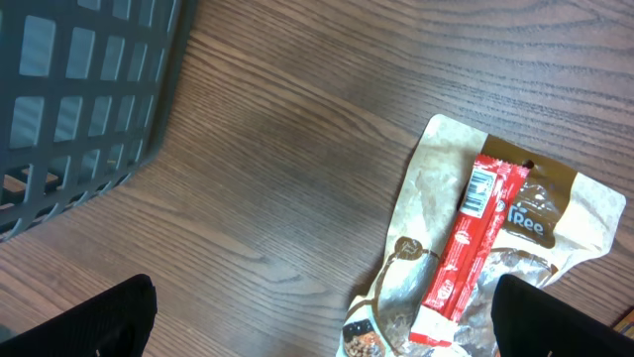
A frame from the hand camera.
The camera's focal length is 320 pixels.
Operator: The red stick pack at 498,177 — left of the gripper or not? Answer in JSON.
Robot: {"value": false}
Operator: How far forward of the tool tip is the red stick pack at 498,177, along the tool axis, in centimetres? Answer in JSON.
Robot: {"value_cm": 12.4}
